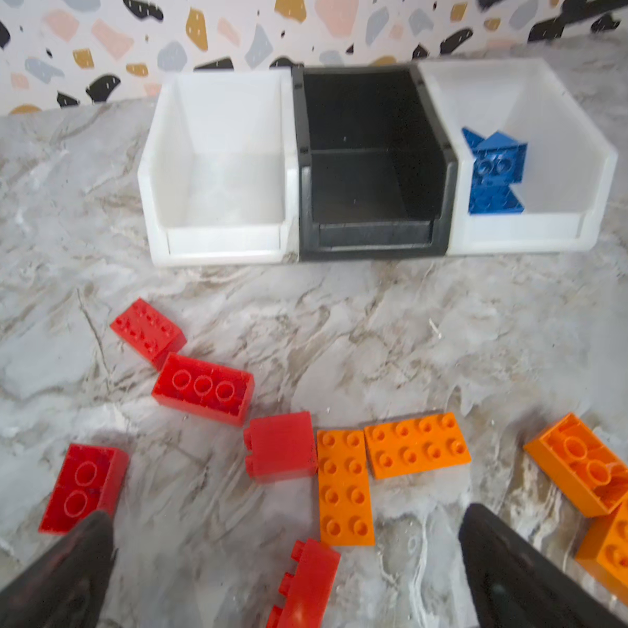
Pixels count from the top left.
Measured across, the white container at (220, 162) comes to 12.1 cm.
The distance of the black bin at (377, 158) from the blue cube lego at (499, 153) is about 11.7 cm.
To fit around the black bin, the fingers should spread 11.9 cm.
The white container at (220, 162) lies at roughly 38.9 cm from the camera.
